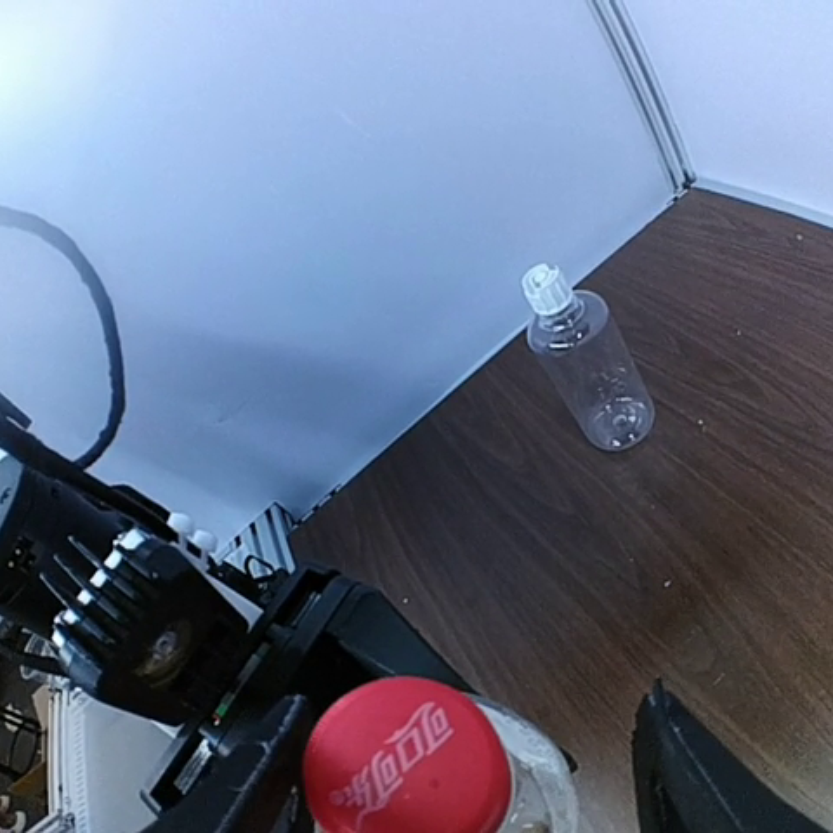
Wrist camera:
Looking at the white cap near [545, 285], how wide is it?
[1] 0.031 metres
[2] 0.052 metres
[3] 0.090 metres
=> [1]
Looking at the taller plain bottle near [575, 339], how wide is it?
[1] 0.067 metres
[2] 0.125 metres
[3] 0.019 metres
[4] 0.036 metres
=> [1]
Report the point-to-point distance between the white cap near [545, 285] and the taller plain bottle near [575, 339].
[1] 0.011 metres
[2] 0.023 metres
[3] 0.048 metres
=> [3]
